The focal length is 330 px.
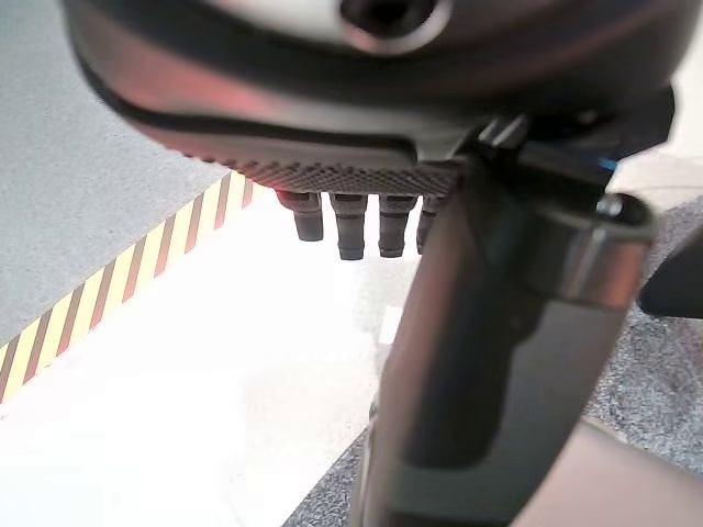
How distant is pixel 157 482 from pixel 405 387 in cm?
52.9

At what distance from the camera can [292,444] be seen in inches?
17.91

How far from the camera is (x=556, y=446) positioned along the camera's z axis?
66mm

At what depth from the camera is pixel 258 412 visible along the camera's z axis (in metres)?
0.469

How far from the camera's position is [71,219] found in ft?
1.897

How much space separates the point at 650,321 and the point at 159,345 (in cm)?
73.3

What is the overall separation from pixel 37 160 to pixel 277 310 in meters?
0.553

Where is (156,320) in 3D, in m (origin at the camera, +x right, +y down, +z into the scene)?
(-0.326, 0.067, 0.516)

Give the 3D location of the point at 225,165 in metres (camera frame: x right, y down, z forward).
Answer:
(-0.032, -0.025, 0.075)

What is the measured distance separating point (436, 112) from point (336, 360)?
464 millimetres

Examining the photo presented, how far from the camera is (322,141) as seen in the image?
0.199 feet

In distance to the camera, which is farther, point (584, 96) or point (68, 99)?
point (68, 99)

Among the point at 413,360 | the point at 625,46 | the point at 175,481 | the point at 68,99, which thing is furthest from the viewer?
the point at 68,99

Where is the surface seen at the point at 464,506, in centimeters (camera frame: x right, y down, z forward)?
(2.4, 5.7, 8.4)

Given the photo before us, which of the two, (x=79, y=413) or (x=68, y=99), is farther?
(x=68, y=99)

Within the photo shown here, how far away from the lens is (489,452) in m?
0.068

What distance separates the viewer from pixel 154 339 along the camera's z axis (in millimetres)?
506

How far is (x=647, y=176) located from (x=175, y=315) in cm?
80.0

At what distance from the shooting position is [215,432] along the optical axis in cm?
46.1

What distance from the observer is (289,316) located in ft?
1.668

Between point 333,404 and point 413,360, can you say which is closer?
point 413,360

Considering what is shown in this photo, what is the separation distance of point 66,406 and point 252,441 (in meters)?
0.278

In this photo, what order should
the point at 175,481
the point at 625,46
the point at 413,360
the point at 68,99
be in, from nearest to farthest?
the point at 625,46 → the point at 413,360 → the point at 175,481 → the point at 68,99
